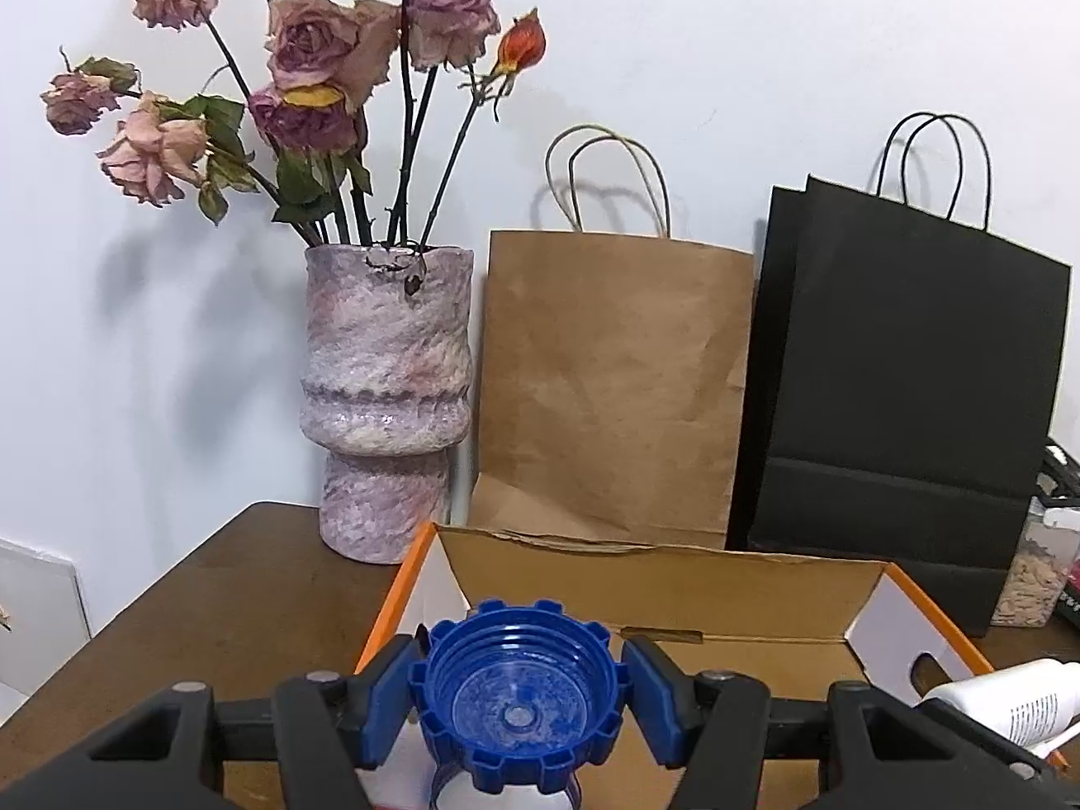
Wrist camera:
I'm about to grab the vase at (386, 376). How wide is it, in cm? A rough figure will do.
13

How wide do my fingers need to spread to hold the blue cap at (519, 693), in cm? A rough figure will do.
5

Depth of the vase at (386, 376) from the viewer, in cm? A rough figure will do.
41

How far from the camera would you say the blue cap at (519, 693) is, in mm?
145

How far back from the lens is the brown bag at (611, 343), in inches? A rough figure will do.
18

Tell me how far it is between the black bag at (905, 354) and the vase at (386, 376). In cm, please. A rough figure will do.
37

